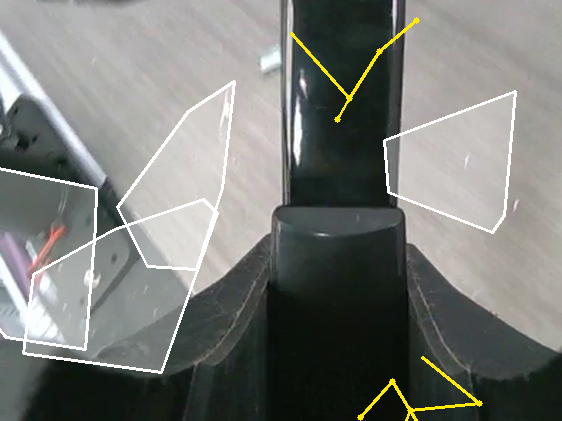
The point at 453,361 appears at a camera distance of 69 mm.
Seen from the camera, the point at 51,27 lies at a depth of 494 mm.
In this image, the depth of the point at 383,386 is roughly 111 mm.
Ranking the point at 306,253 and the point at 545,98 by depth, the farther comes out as the point at 545,98.
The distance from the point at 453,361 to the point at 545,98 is 234 mm.
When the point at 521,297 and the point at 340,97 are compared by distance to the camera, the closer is the point at 340,97.
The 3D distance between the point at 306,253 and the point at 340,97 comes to 32 mm.
